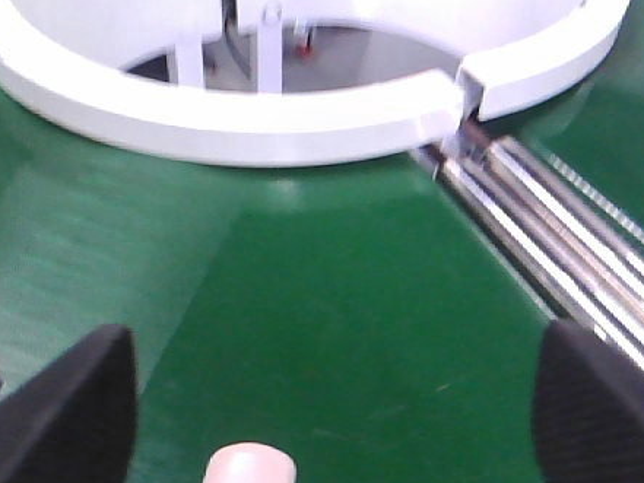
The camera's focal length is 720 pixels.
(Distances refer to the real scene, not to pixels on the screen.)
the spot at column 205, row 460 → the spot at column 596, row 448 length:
299 mm
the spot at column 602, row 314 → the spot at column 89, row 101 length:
373 mm
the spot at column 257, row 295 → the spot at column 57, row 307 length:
116 mm
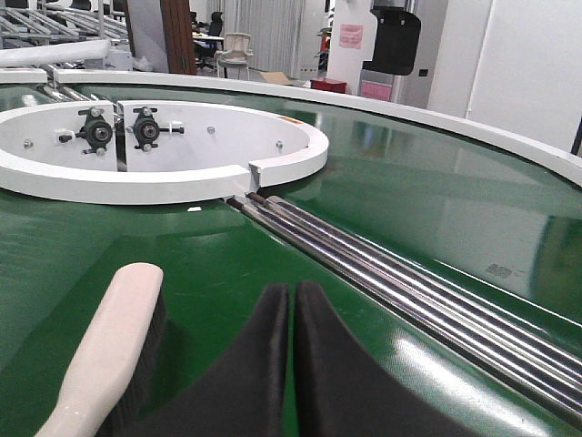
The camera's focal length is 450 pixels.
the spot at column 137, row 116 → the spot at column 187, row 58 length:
1102 mm
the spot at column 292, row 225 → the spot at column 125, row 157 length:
652 mm
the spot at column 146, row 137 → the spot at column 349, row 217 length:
643 mm
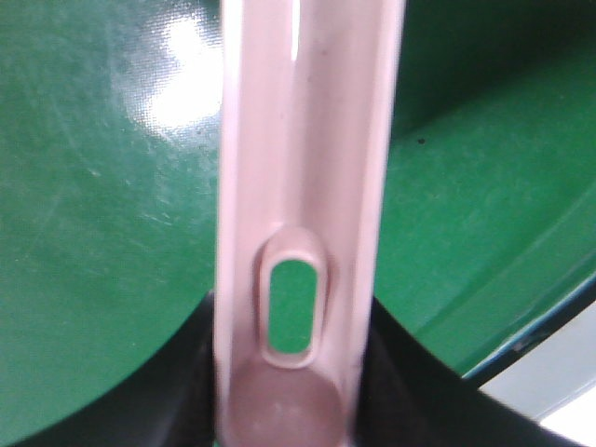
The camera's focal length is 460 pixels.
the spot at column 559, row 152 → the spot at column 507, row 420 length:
141 mm
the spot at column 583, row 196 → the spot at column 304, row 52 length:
138 mm
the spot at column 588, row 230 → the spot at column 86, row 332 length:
252 mm
